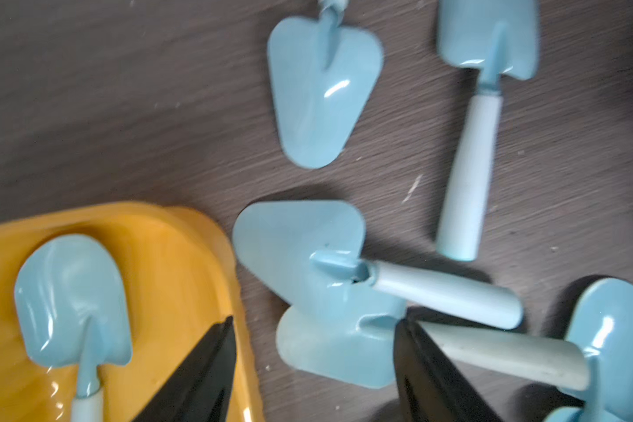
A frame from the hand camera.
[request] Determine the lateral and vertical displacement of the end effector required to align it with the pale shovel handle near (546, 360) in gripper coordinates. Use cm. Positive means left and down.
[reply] [-14.6, 9.1]
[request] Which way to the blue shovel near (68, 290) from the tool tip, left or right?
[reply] left
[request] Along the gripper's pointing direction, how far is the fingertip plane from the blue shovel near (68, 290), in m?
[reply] 0.064
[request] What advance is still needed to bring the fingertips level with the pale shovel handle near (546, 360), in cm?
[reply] 5.1
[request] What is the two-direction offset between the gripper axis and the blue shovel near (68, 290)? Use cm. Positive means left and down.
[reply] [14.2, 4.9]
